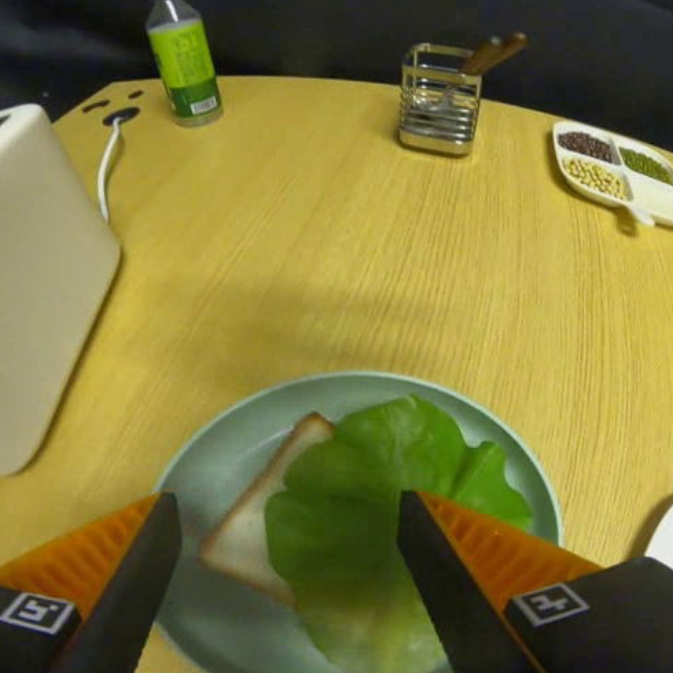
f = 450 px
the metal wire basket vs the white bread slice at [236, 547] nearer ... The white bread slice.
